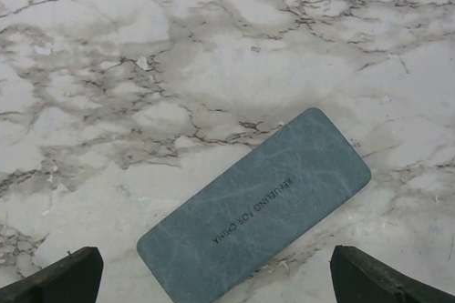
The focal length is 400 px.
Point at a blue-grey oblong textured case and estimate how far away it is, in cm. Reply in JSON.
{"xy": [216, 239], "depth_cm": 26.8}
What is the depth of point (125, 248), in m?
0.308
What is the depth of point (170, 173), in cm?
30.9
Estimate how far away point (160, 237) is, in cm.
27.1
